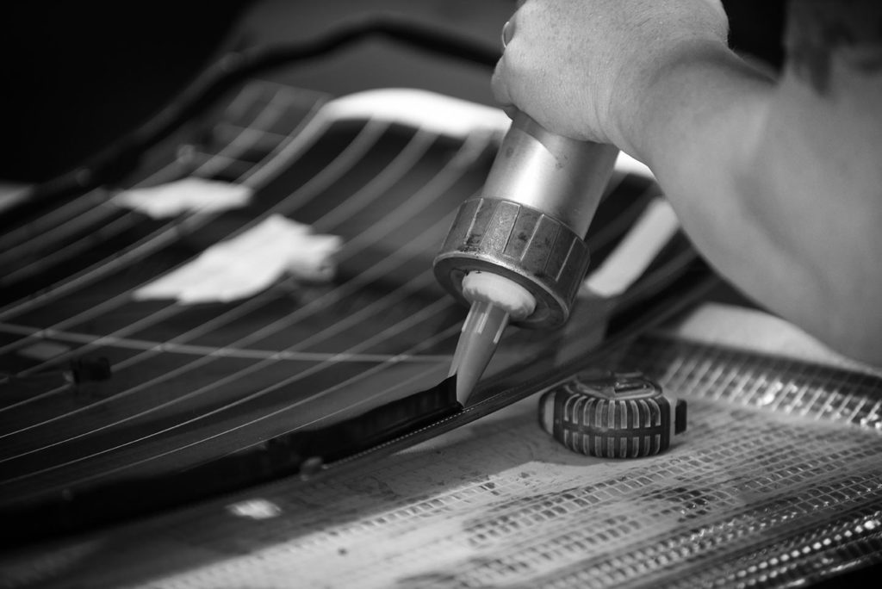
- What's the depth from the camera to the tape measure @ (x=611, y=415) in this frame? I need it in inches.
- 32.5 in or so.
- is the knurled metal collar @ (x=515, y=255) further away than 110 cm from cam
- No.
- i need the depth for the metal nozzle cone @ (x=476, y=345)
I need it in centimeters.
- 81.4 cm, roughly.
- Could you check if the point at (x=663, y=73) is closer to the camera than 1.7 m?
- Yes.
